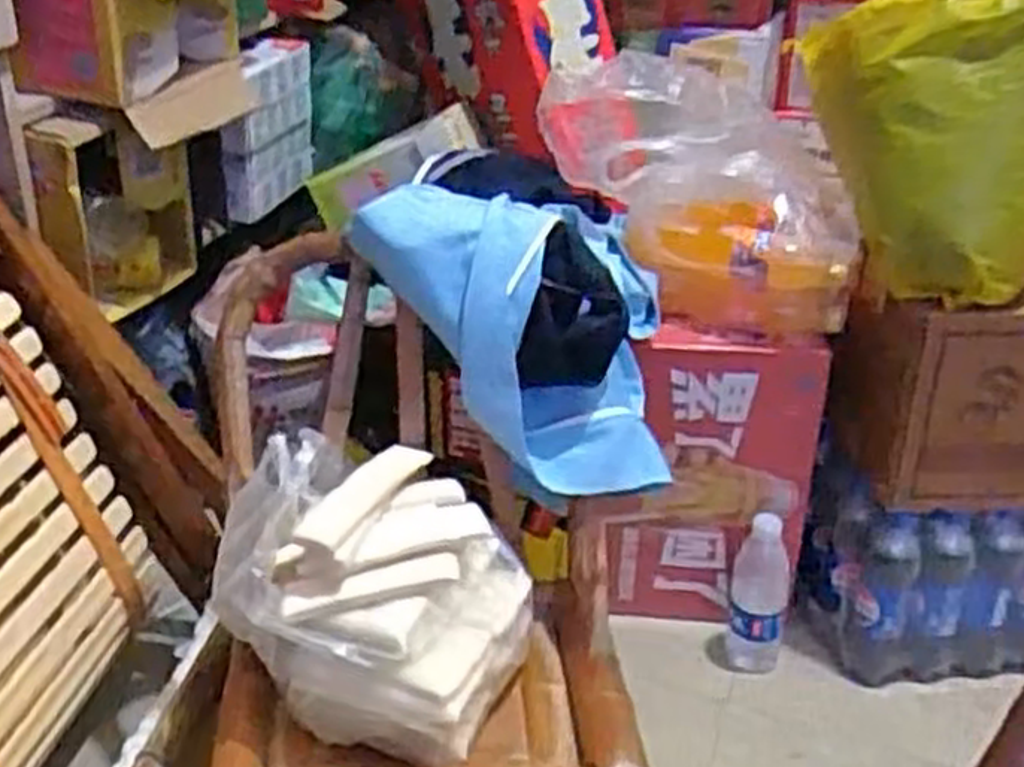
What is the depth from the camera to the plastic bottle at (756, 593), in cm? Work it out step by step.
Opposite edges: (770, 512), (747, 675)
Actual span across the view ≈ 19.4 cm
Span in the image = √((770 - 747)² + (675 - 512)²) = 165 px
Focal length ≈ 1100 px
Depth = focal length × actual span / span in the image = 1100 × 19.4 / 165 = 129.3 cm
